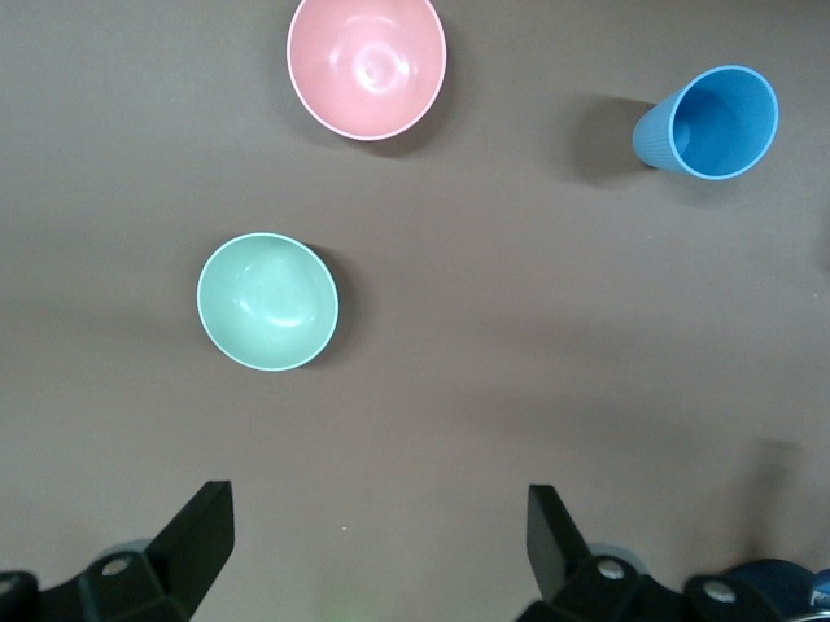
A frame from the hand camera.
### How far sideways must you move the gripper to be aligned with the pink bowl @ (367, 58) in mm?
left 33

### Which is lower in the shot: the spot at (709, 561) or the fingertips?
the spot at (709, 561)

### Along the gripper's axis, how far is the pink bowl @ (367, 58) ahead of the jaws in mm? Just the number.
336

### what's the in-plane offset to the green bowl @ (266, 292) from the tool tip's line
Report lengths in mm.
left 145; up 39

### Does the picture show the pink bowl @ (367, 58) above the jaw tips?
yes

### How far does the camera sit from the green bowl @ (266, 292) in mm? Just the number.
526

